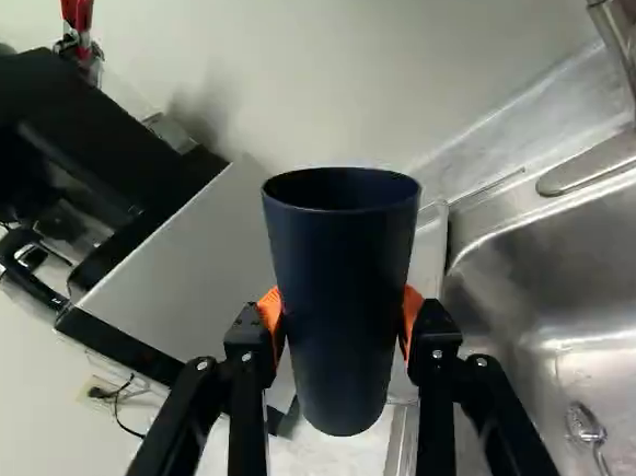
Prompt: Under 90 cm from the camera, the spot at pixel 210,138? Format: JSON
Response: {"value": true}

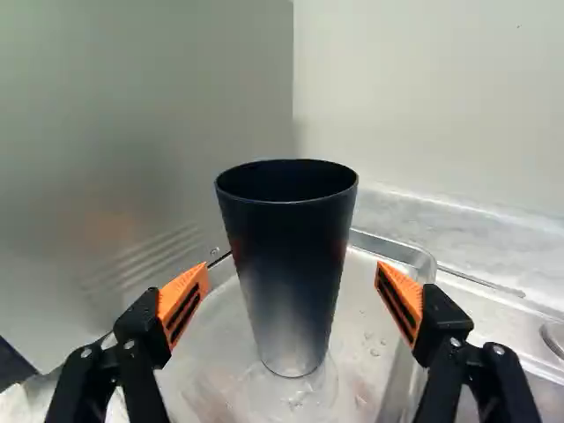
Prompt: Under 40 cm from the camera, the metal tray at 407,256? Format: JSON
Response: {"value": true}

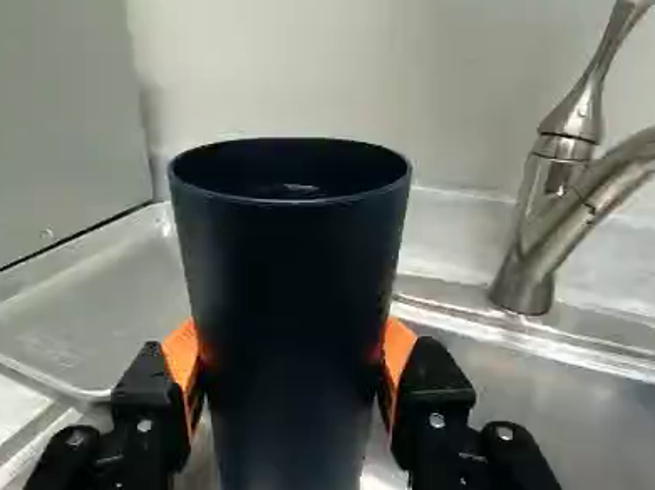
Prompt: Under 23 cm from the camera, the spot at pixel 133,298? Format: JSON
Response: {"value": false}

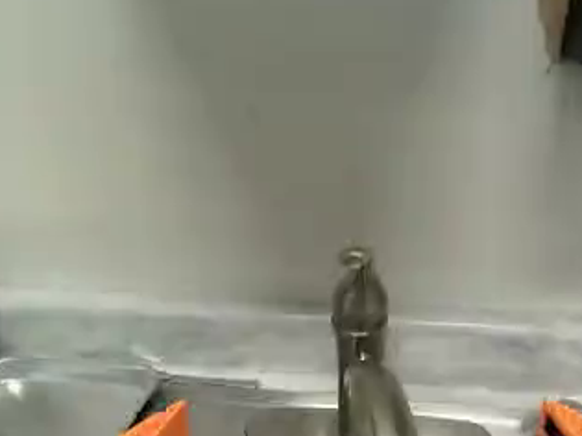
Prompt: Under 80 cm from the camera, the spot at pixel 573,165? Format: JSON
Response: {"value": true}

